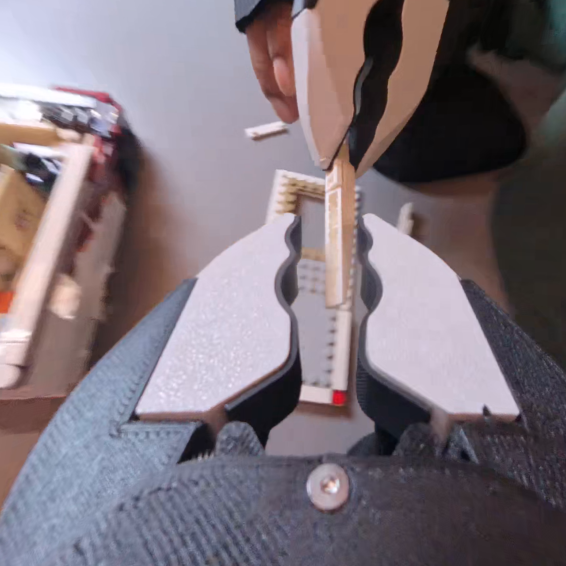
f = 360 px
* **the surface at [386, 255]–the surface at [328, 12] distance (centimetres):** 9
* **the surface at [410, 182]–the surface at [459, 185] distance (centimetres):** 5
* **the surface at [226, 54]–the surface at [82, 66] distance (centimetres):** 12
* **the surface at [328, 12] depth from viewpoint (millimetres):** 115
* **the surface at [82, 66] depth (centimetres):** 29
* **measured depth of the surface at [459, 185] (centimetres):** 29
